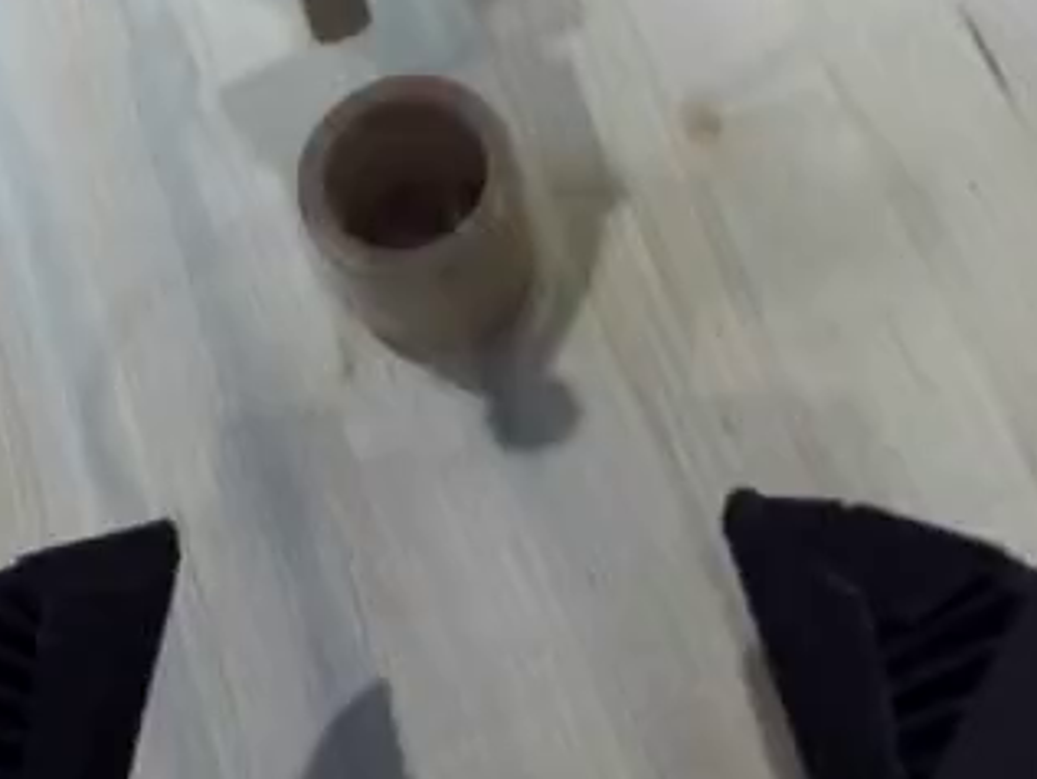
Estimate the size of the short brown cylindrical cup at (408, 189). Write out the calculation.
Real size ≈ 7.7 cm
Endpoints: (386, 80), (443, 352)
Size in the image = √((443 - 386)² + (352 - 80)²) = 278 px
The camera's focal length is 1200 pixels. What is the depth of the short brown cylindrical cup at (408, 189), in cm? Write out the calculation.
Distance from the camera = focal length · real size / size in the image = 1200 · 7.7 / 278 = 33.2 cm
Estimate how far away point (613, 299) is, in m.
0.35
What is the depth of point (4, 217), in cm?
39.3
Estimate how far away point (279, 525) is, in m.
0.35
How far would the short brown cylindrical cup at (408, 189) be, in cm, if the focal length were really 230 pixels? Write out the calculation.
Distance from the camera = focal length · real size / size in the image = 230 · 7.7 / 278 = 6.4 cm
